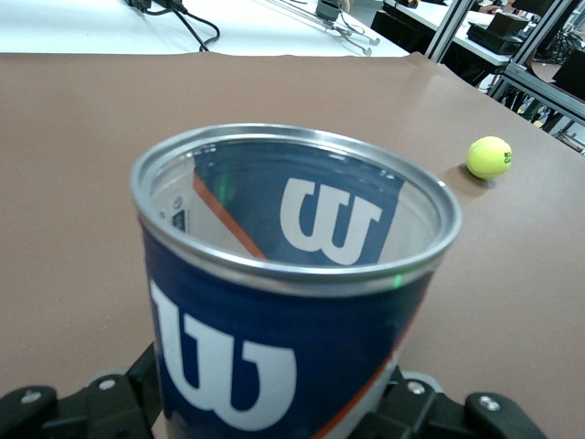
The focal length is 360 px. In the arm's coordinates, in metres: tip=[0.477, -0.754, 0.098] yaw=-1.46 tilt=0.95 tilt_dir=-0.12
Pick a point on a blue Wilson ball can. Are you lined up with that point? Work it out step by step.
Blue Wilson ball can: at (297, 241)
Spot straight below the gripper: (235, 427)
Error right in the image ~ -0.003 m
Error up in the image ~ 0.028 m
Image right, in the arm's axes = (cos(yaw), sin(yaw)) = (cos(-1.46), sin(-1.46)) = (0.111, -0.994)
Image up, in the arm's axes = (-sin(yaw), cos(yaw)) = (0.994, 0.111)
Move = error right * image right + error up * image up = -0.003 * (0.111, -0.994) + 0.028 * (0.994, 0.111) = (0.027, 0.006) m
Target = tip + move = (0.477, -0.754) + (0.027, 0.006) = (0.504, -0.748) m
Distance to move = sqrt(0.027**2 + 0.006**2) = 0.028 m
Lined up (within 0.02 m)? 0.028 >= 0.02, so no
